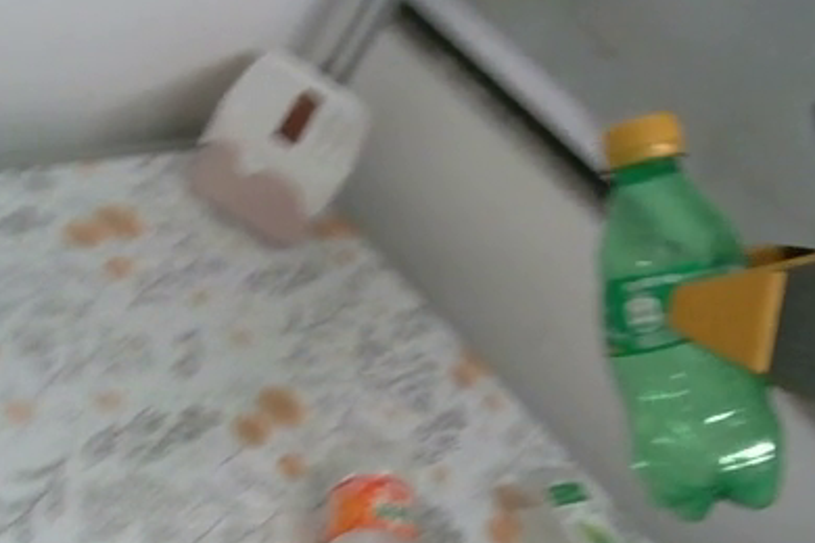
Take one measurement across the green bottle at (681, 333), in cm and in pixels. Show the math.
Real span: about 15.3 cm
Edges: (637, 120), (717, 500)
Apparent span = sqrt((717 - 637)^2 + (500 - 120)^2) = 388 px
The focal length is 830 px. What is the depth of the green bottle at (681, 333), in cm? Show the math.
Depth = focal length * real span / apparent span = 830 * 15.3 / 388 = 32.7 cm
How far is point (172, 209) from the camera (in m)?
0.711
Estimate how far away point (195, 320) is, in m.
0.632
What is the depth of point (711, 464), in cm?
32.0
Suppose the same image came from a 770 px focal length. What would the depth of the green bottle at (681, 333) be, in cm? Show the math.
Depth = focal length * real span / apparent span = 770 * 15.3 / 388 = 30.4 cm
